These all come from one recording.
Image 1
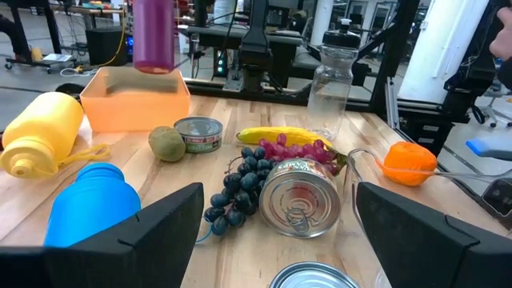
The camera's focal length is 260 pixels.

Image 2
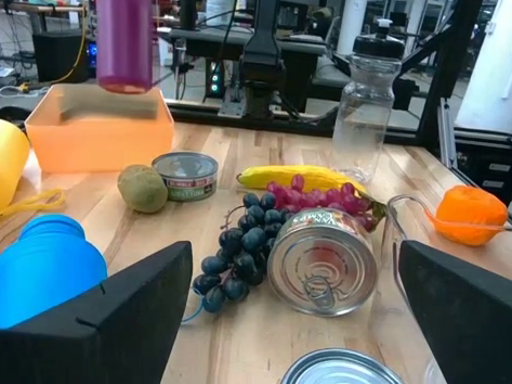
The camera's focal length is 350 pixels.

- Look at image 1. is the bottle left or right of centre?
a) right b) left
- b)
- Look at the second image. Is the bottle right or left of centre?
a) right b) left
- b)
